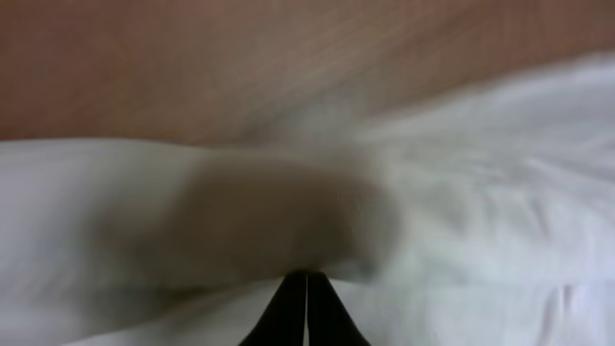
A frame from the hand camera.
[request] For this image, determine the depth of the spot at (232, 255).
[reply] approximately 16.2 cm
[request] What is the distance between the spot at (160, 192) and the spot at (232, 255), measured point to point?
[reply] approximately 4.9 cm
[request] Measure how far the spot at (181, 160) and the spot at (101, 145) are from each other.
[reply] approximately 4.2 cm
